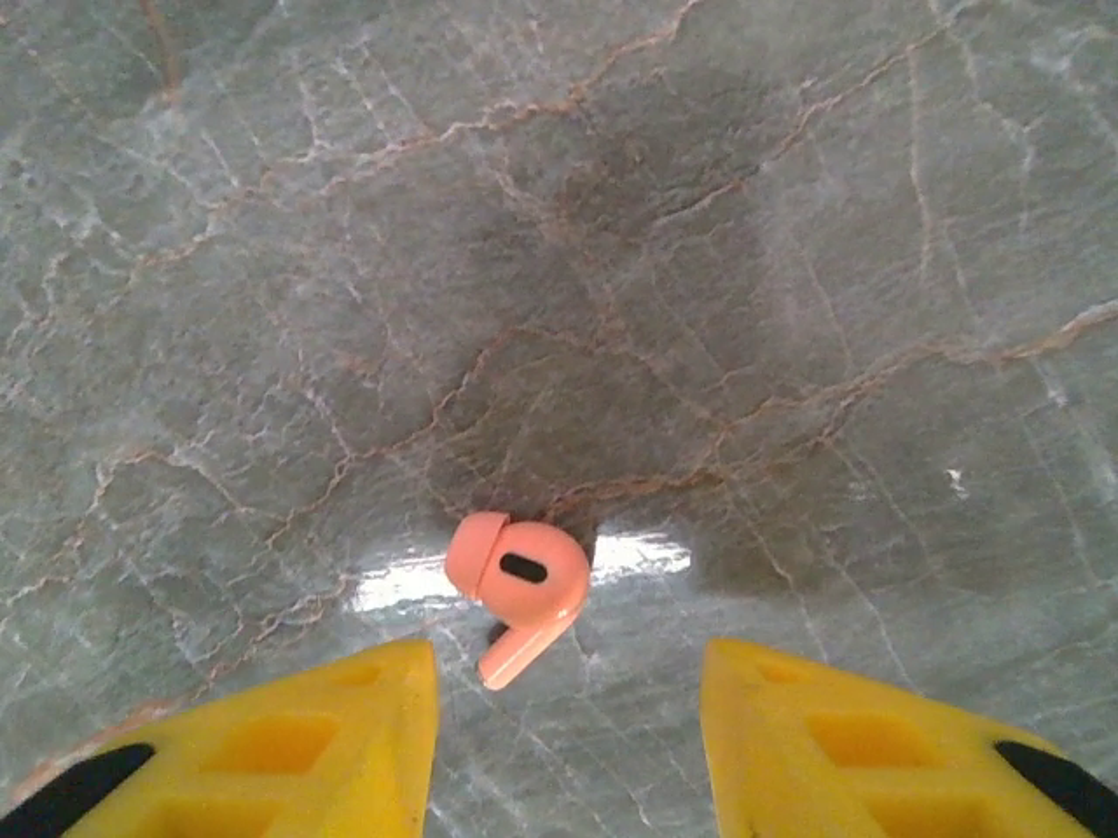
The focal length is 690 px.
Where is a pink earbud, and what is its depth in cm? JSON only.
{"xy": [526, 568], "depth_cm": 9.6}
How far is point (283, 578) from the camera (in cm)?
11.5
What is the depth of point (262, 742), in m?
0.07
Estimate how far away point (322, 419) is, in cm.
10.4
